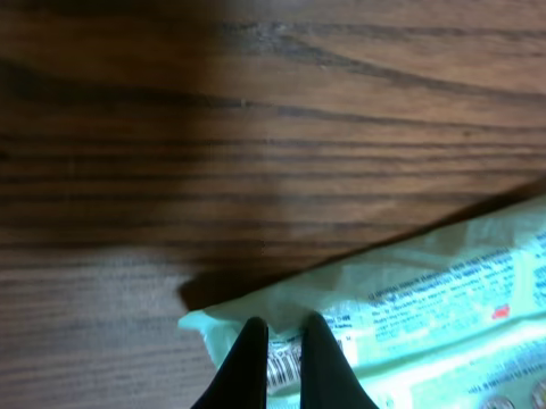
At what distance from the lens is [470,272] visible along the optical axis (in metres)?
0.10

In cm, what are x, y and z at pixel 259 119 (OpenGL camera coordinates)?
(-0.3, 1.9, -8.4)

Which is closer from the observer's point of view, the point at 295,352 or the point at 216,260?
the point at 295,352

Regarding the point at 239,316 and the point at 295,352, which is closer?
the point at 295,352

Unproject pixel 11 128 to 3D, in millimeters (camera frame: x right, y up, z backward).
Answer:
(-51, 15, -72)

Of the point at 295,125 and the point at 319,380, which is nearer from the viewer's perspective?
the point at 319,380

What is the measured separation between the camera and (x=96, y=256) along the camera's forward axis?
0.290ft

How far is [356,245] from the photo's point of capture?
108 millimetres

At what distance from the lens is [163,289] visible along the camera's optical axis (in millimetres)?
97

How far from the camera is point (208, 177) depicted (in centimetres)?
8.7

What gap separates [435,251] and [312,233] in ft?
0.12

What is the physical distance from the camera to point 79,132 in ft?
0.25

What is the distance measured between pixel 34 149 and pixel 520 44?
116mm

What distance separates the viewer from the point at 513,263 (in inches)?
3.91

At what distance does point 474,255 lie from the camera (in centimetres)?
9.9

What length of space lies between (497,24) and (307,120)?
0.172 feet

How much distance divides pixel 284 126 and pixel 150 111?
3.0cm

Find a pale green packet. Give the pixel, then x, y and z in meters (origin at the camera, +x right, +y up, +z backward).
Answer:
[460, 297], at (0.051, -0.025, -0.100)
